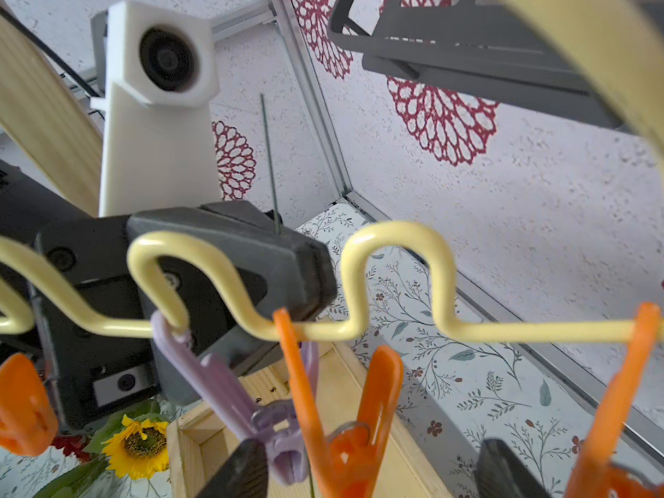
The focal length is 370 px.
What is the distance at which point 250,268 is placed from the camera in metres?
0.11

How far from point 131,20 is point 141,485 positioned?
21.04 inches

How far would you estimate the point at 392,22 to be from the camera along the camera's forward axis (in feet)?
1.02

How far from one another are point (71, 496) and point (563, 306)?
626mm

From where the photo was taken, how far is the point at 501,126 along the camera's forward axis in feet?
1.18

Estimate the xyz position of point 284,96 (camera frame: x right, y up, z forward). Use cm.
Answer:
(-9.1, 28.9, 76.3)

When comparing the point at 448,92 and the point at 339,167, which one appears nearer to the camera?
the point at 448,92

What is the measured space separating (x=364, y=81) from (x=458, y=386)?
436 mm

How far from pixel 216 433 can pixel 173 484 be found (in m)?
0.08

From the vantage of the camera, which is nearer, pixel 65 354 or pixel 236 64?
pixel 65 354

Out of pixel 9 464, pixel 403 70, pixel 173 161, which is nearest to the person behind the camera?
pixel 173 161

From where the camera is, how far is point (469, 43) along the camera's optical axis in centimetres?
23.3

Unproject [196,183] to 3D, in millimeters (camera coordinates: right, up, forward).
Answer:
(-60, 27, 174)

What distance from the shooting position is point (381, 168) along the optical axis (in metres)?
0.67

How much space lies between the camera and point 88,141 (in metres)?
0.30

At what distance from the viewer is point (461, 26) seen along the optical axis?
242 millimetres

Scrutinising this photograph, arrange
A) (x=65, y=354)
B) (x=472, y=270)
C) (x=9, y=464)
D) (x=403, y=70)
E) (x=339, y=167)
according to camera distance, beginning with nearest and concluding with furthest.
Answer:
(x=65, y=354) → (x=403, y=70) → (x=472, y=270) → (x=9, y=464) → (x=339, y=167)

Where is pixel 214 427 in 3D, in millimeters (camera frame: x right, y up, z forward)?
(-150, -217, 495)

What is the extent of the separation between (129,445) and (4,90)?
1.323 ft

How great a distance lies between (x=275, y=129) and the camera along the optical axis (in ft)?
2.58

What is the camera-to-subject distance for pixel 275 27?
700 millimetres

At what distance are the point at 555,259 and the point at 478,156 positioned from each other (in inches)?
5.48

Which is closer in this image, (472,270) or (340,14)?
(340,14)
